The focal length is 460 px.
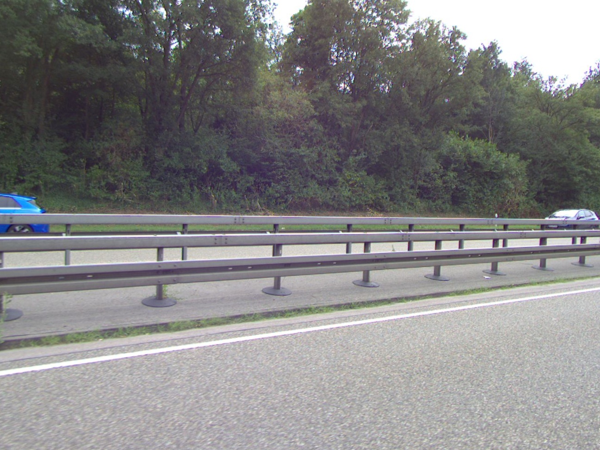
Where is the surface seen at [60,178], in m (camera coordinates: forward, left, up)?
(22.47, 12.29, 2.27)

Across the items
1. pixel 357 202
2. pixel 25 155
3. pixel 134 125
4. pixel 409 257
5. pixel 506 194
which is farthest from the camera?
pixel 506 194

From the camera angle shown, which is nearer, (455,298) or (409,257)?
(455,298)

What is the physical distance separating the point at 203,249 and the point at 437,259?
17.7 feet

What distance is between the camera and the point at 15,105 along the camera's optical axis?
927 inches

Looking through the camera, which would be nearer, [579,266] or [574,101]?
[579,266]

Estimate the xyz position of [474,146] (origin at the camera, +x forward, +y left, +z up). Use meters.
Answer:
(38.99, -14.38, 6.27)

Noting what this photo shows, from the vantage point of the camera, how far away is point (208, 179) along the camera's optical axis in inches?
1018

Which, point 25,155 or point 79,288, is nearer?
point 79,288

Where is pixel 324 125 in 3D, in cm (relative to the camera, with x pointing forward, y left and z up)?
(3255, -165, 682)

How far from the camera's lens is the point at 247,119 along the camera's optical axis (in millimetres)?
35312

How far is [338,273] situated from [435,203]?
3078 cm

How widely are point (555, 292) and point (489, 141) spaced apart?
3283 centimetres

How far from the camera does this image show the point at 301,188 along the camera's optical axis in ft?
96.6

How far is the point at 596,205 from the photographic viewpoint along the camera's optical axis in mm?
52306

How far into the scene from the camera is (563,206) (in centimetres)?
5119

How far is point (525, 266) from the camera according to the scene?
1172 cm

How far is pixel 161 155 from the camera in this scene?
2498 cm

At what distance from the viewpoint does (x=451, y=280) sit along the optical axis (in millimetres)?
9263

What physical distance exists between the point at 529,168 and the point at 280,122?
30.4 meters

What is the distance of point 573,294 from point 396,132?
27545 millimetres

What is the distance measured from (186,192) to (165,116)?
14.8 ft

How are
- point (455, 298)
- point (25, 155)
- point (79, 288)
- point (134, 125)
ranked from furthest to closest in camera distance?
point (134, 125) > point (25, 155) > point (455, 298) > point (79, 288)
